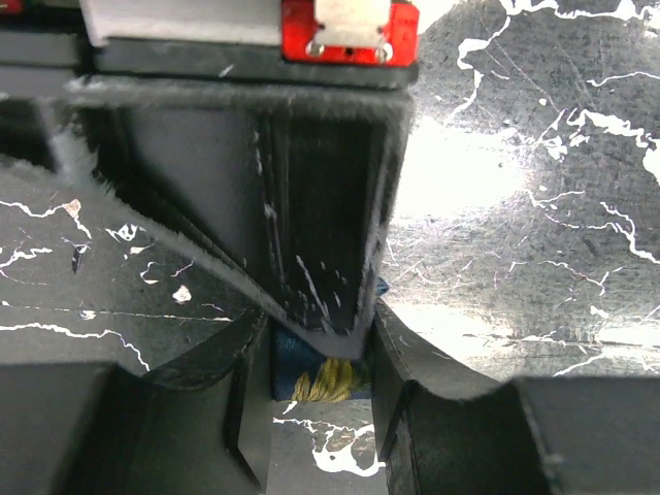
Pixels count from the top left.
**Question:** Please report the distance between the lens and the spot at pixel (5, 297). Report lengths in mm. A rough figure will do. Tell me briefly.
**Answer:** The spot at pixel (5, 297) has a depth from the camera of 147 mm.

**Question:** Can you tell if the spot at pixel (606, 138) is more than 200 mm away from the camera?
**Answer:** no

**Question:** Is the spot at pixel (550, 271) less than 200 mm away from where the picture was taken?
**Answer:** yes

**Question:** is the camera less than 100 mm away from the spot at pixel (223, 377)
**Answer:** yes

